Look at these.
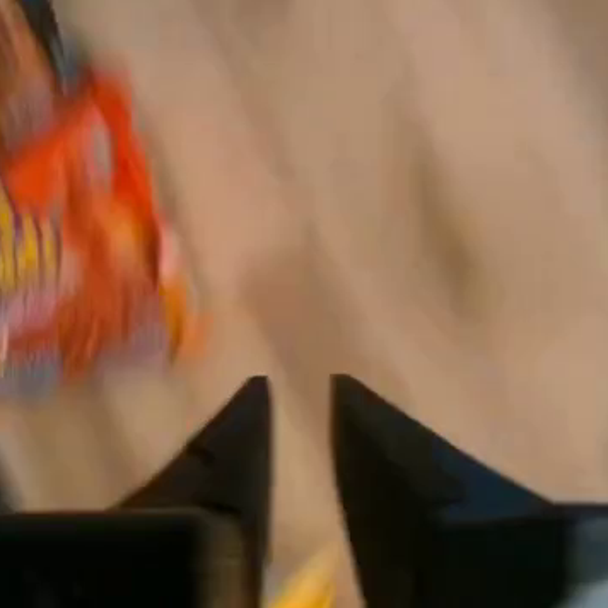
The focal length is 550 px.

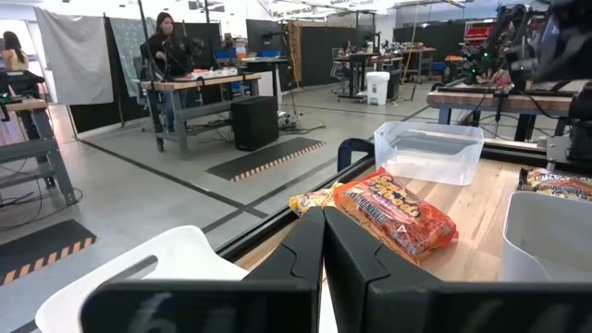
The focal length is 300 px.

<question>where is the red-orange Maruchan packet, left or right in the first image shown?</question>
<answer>left</answer>
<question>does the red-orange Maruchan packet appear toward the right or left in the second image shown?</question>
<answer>right</answer>
